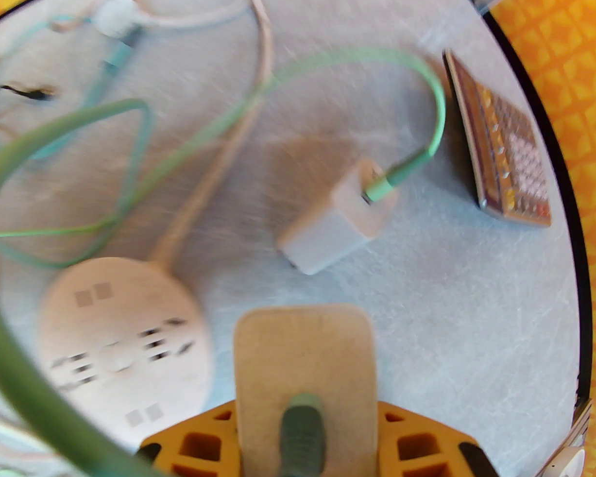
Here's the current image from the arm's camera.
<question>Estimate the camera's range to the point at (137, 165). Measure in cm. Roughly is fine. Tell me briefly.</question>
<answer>Seen from the camera, the point at (137, 165) lies at a depth of 18 centimetres.</answer>
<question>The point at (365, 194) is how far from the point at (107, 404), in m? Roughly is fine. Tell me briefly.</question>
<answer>The point at (107, 404) and the point at (365, 194) are 0.17 metres apart.</answer>
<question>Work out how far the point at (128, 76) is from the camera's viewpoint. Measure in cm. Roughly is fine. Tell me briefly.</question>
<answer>The point at (128, 76) is at a depth of 18 centimetres.</answer>
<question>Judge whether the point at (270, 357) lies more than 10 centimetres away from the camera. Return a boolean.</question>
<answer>False</answer>
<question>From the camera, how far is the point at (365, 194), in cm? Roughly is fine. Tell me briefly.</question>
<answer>Looking through the camera, the point at (365, 194) is about 15 centimetres away.</answer>
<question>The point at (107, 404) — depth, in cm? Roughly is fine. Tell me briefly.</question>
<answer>The depth of the point at (107, 404) is 13 centimetres.</answer>
